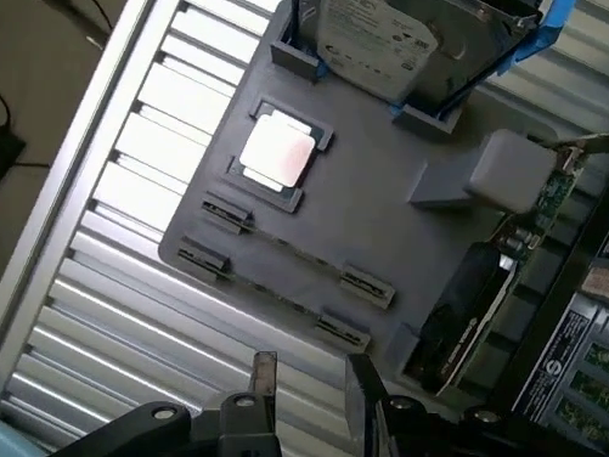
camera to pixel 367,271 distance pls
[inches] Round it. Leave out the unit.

13

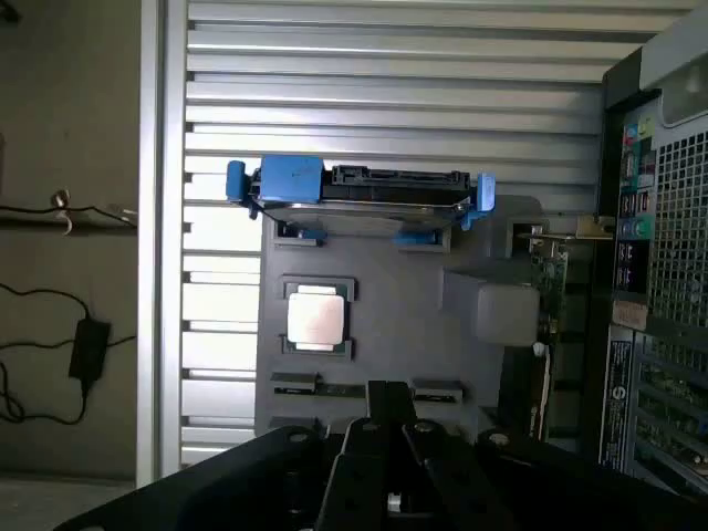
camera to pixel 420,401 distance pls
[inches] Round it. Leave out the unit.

13

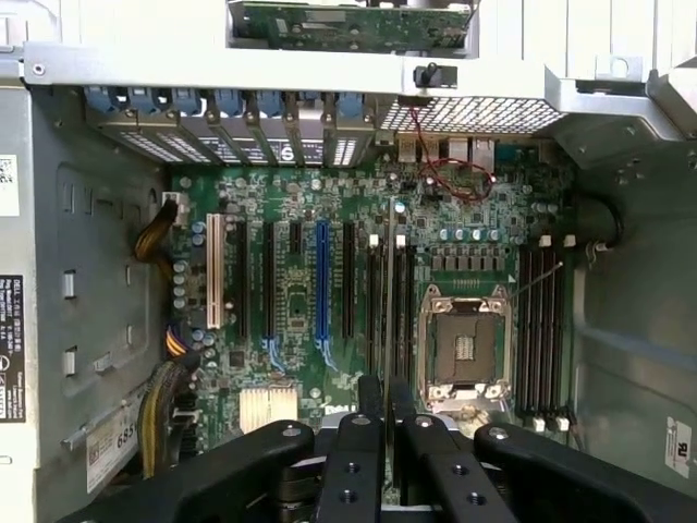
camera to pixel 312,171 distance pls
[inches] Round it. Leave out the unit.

13

